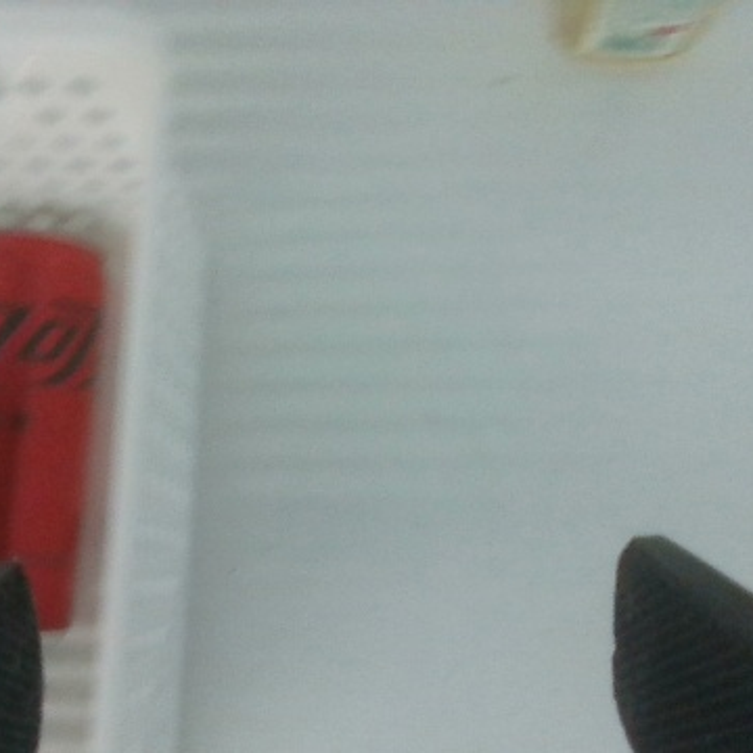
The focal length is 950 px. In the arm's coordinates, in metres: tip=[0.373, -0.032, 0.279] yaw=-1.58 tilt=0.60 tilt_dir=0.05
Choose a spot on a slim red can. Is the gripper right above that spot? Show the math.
Slim red can: pixel (24, 440)
Spot straight below the gripper: (355, 608)
Offset right in the picture ≈ -0.110 m
Offset up in the picture ≈ 0.059 m
Picture right, in the arm's axes = (cos(yaw), sin(yaw)) = (cos(-1.58), sin(-1.58)) = (-0.009, -1.000)
Picture up, in the arm's axes = (-sin(yaw), cos(yaw)) = (1.000, -0.009)
Move = offset right * picture right + offset up * picture up = -0.110 * (-0.009, -1.000) + 0.059 * (1.000, -0.009) = (0.060, 0.109) m
Goal = tip + move = (0.373, -0.032) + (0.060, 0.109) = (0.433, 0.077) m
Distance to move = sqrt(0.060^2 + 0.109^2) = 0.124 m
Lined up (within 0.02 m)? 0.124 >= 0.02, so no
